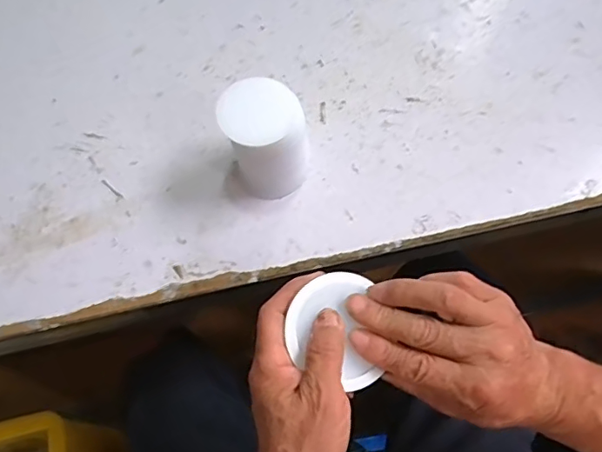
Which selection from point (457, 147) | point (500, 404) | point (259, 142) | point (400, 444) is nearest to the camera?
point (500, 404)

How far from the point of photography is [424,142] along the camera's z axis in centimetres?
47.4

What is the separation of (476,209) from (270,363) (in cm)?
23.1

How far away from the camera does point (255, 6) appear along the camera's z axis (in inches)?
21.20

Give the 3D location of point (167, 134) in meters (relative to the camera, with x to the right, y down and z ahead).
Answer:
(-0.120, -0.083, 0.478)

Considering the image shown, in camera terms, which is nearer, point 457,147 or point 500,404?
point 500,404

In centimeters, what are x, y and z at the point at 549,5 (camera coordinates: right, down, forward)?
(25.2, -22.4, 53.9)

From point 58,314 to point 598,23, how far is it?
1.859 ft

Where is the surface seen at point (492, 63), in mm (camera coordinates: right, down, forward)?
(184, -156, 509)

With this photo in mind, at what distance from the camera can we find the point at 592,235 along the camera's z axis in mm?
1131

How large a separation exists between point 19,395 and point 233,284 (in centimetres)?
93.7

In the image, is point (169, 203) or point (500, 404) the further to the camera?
point (169, 203)

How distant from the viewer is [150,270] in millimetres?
429

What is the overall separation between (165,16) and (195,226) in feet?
0.764

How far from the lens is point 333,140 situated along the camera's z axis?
475mm

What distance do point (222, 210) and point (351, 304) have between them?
0.542 ft

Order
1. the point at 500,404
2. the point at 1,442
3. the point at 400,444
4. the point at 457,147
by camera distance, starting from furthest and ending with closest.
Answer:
the point at 1,442 > the point at 400,444 > the point at 457,147 > the point at 500,404

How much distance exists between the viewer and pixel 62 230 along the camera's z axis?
0.443 metres

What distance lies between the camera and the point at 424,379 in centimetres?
31.4

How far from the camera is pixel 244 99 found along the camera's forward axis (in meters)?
0.392

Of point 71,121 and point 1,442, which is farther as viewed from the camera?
point 1,442

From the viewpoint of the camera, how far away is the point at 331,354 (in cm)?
31.3

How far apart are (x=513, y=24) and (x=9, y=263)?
0.514m
